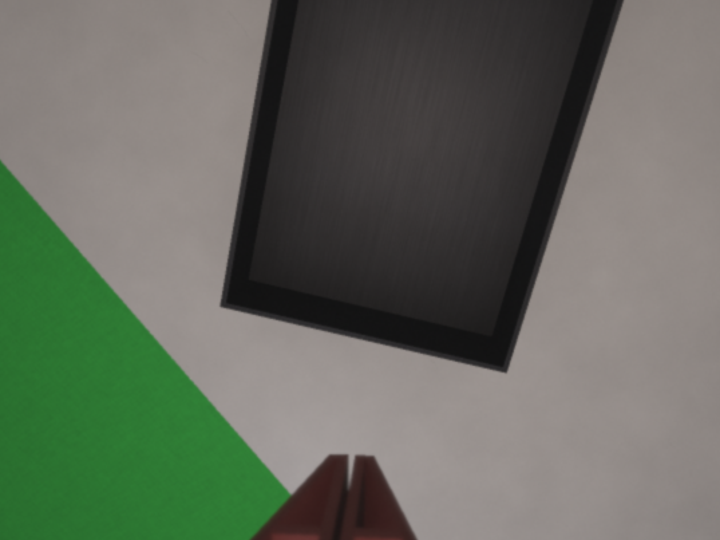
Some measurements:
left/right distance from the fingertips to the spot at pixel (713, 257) right 0.21m
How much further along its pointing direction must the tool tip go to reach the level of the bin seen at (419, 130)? roughly 0.29m
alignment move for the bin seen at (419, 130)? right 0.01m, then up 0.05m
